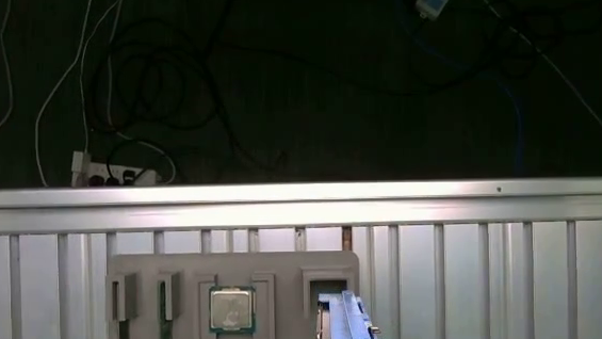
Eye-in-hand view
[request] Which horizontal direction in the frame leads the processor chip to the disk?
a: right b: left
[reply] a
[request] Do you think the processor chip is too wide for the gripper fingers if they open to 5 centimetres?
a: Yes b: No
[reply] b
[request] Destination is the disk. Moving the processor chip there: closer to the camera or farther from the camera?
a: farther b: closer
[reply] b
